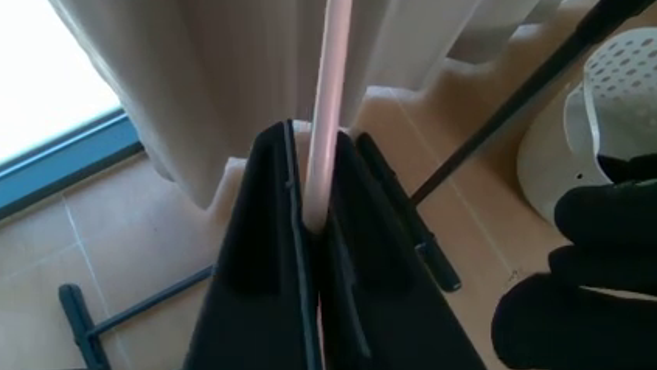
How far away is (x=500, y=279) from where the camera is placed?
1.144 meters

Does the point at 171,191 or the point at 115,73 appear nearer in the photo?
the point at 115,73

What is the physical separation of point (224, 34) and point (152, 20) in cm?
12.6

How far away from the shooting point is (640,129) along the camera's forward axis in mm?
1193

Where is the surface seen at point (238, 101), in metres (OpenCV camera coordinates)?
(-0.160, -0.148, 0.881)

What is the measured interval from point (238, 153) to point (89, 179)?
0.370m

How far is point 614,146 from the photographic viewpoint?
1.203m

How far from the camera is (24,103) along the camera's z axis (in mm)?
961

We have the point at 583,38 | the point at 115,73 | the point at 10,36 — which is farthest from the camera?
the point at 10,36

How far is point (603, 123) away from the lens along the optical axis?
1203mm

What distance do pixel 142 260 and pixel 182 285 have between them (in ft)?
0.371

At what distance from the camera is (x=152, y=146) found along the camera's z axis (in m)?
0.796

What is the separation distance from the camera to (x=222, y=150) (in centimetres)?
106.1

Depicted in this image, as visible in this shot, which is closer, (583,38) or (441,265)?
(583,38)

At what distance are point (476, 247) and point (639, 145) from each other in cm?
42.8

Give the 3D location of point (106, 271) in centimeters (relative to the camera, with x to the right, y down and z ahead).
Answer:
(-49.1, 19.1, 108.1)

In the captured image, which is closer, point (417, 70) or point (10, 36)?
point (10, 36)

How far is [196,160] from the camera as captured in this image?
0.926 metres

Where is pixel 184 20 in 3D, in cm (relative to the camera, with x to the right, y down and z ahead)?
(-19.5, -22.1, 65.8)

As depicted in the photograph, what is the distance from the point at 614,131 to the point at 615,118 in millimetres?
28

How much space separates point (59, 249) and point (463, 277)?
891mm

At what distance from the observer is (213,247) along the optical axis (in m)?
1.120

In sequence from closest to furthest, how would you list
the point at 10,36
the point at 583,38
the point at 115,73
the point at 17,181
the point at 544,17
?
the point at 583,38 < the point at 115,73 < the point at 10,36 < the point at 17,181 < the point at 544,17
